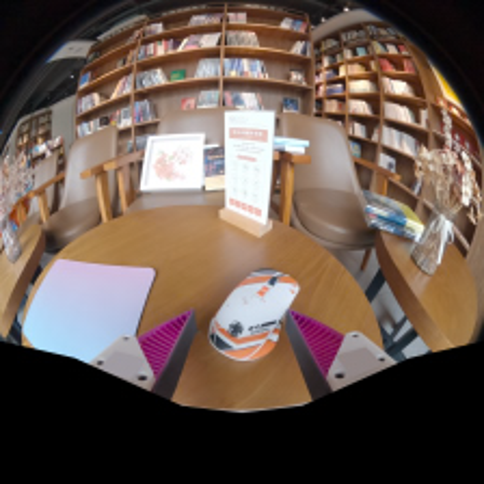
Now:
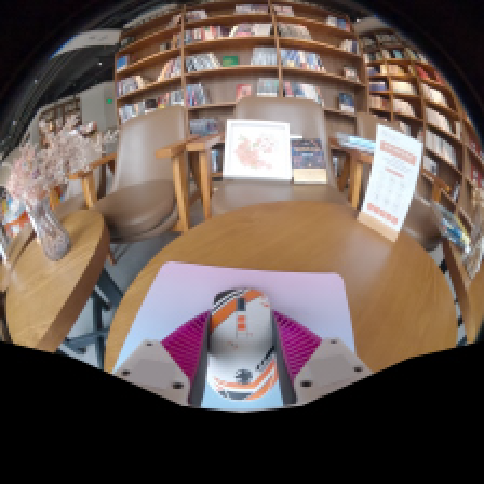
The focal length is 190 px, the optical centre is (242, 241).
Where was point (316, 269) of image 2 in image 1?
[139, 264]
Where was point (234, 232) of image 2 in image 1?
[102, 237]
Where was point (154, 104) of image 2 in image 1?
[107, 122]
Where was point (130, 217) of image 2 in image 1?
[65, 230]
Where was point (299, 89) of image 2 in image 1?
[239, 98]
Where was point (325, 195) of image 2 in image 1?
hidden
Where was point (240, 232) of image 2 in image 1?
[105, 236]
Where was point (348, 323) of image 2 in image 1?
[140, 313]
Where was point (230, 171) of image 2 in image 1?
[147, 185]
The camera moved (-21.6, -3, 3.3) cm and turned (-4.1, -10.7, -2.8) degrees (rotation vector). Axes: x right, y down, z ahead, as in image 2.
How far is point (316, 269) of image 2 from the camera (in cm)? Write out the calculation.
Match in image 1: (139, 264)
Lens distortion: too large to triangulate
Estimated depth ≈ 25.7 cm
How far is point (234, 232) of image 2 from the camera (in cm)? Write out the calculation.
Match in image 1: (102, 237)
Lens distortion: too large to triangulate
Estimated depth ≈ 33.2 cm
